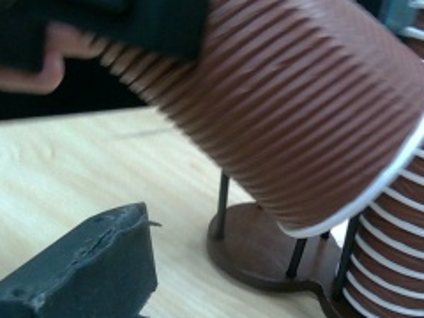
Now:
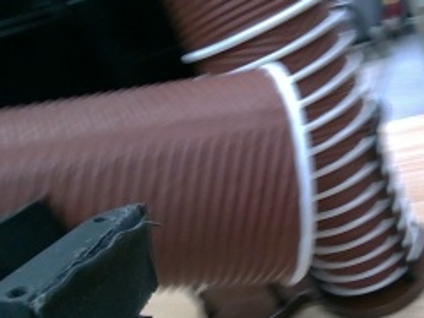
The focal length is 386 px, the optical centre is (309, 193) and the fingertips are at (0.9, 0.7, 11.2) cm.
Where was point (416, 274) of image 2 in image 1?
out of view
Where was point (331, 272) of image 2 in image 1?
[357, 277]
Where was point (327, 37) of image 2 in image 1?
out of view
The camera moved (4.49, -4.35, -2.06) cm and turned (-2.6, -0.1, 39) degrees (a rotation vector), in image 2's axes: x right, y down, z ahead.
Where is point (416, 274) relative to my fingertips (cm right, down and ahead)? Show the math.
In image 1: out of view, so can't triangulate
Depth ≈ 27.2 cm
Right of the camera = (x - centre x) × depth / focal length = (416 - 309) × 27.2 / 386 = 7.5 cm
Down from the camera = (y - centre y) × depth / focal length = (274 - 193) × 27.2 / 386 = 5.7 cm
From the fingertips = (right, down, depth) - fingertips = (7.5, 5.7, 27.2) - (0.9, 0.7, 11.2) = (6.6, 5.0, 16.0) cm
Between the fingers? no
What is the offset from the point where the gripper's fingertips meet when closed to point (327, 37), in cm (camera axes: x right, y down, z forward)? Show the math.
In image 1: out of view, so can't triangulate
Depth ≈ 19.9 cm
Right of the camera = (x - centre x) × depth / focal length = (327 - 309) × 19.9 / 386 = 0.9 cm
Down from the camera = (y - centre y) × depth / focal length = (37 - 193) × 19.9 / 386 = -8.0 cm
From the fingertips = (right, down, depth) - fingertips = (0.9, -8.0, 19.9) - (0.9, 0.7, 11.2) = (0.0, -8.7, 8.7) cm
Between the fingers? no
